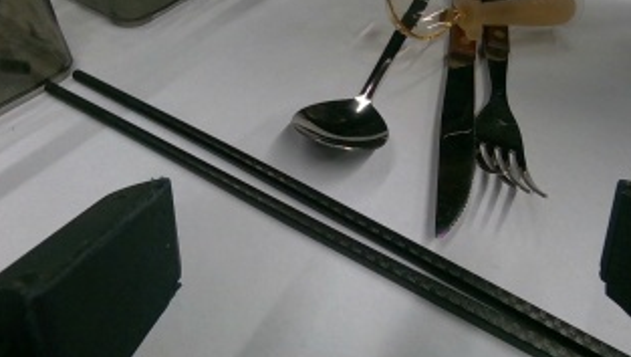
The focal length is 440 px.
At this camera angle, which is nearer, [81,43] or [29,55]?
[29,55]

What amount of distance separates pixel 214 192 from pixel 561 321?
124mm

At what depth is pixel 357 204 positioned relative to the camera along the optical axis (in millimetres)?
160

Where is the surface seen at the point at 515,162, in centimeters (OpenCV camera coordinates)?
(8.2, -0.7, 17.4)

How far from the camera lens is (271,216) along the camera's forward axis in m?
0.155

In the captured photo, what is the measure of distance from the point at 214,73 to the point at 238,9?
52mm

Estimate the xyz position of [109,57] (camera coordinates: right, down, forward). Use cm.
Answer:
(-8.9, -5.3, 19.5)

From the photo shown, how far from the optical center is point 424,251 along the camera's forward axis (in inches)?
5.80

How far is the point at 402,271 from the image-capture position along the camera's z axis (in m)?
0.143

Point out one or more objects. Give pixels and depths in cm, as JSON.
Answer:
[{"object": "small pale spoon", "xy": [498, 9], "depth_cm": 21.5}, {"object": "knife", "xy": [452, 113], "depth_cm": 18.5}, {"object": "dark spoon", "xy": [347, 113], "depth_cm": 17.5}, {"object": "fork", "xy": [500, 105], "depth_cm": 19.3}]

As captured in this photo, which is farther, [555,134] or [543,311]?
[555,134]

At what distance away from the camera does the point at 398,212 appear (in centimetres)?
16.0

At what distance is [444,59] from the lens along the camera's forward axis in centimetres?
21.8

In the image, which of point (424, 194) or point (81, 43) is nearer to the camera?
point (424, 194)

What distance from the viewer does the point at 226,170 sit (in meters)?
0.165

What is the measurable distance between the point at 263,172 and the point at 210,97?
0.047 metres

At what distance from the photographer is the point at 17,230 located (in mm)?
144

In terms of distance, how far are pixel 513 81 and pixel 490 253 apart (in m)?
0.105
